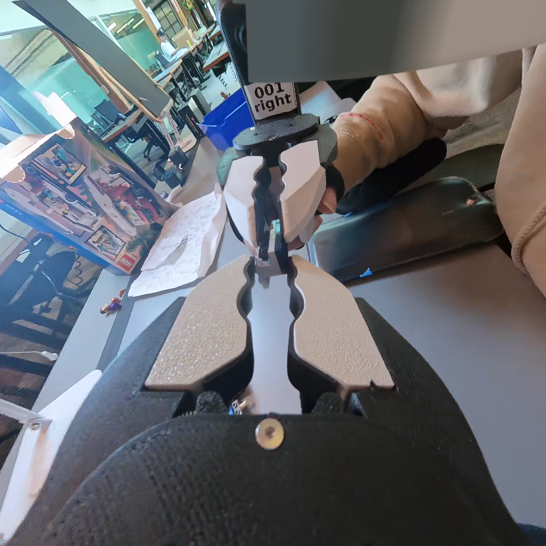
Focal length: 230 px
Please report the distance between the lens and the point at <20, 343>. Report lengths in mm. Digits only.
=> 2210
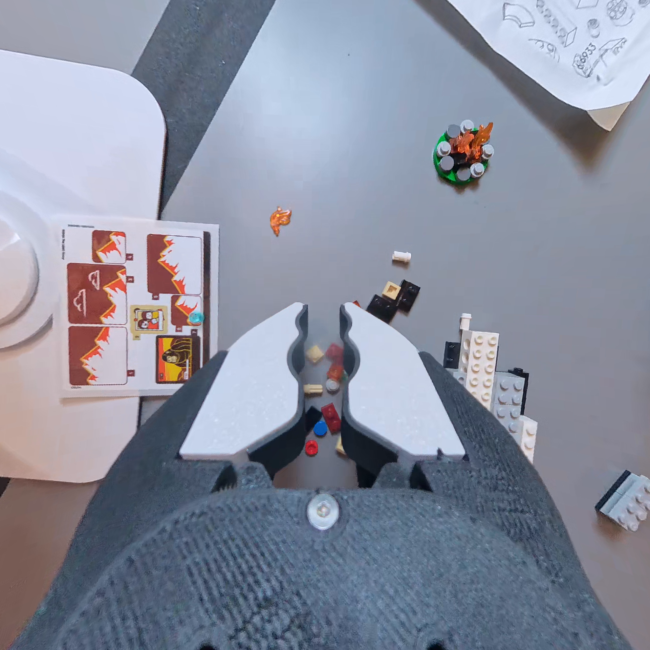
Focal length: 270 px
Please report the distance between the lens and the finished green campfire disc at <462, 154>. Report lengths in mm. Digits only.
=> 156
